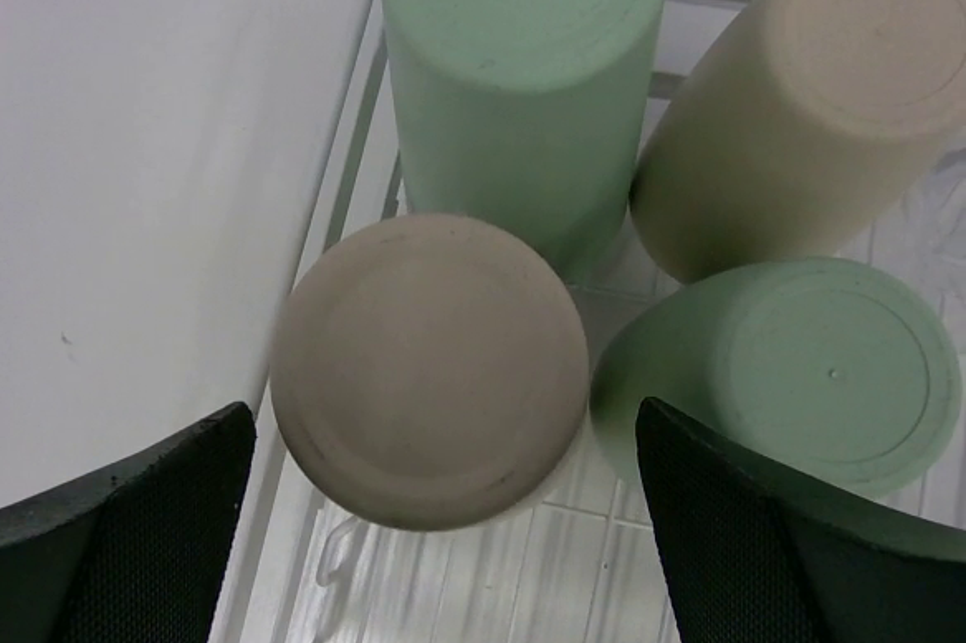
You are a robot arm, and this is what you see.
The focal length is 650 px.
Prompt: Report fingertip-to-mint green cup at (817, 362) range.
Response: about 0.083 metres

